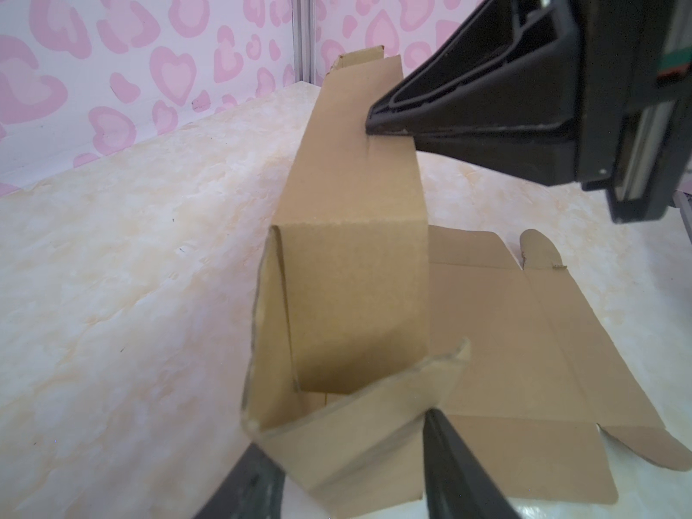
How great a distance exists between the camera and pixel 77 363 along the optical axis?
0.713ft

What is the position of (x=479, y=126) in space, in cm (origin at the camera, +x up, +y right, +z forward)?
(4.2, 4.5, 9.6)

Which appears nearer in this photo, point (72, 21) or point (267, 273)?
point (267, 273)

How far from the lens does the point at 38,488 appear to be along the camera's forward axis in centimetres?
17.0

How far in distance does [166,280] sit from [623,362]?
40.2 centimetres

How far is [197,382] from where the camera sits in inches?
8.40

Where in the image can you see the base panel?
[512, 359]

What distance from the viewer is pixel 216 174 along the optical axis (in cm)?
38.6

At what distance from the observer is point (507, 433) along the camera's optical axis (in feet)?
0.637

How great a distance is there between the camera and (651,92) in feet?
0.226

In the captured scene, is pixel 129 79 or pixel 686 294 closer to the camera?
pixel 686 294

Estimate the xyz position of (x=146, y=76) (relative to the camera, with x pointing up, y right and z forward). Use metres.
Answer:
(0.248, -0.286, 0.430)

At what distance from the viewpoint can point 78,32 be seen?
355 millimetres

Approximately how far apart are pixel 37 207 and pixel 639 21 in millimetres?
472

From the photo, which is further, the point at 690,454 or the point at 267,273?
the point at 690,454

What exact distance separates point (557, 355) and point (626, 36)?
240 mm

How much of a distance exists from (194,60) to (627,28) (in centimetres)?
57.3

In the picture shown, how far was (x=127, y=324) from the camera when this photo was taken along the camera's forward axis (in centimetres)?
24.0
